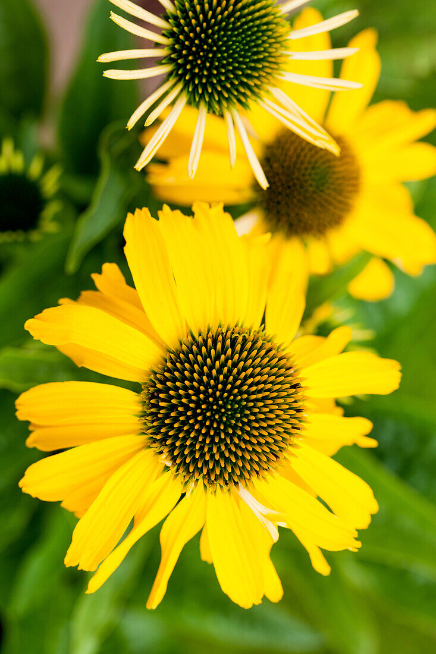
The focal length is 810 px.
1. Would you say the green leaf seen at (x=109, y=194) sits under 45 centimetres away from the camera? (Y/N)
Y.
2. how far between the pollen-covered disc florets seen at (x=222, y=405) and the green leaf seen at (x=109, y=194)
Just about 5.5 centimetres.
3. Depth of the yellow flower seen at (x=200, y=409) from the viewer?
Roughly 17.8 centimetres.
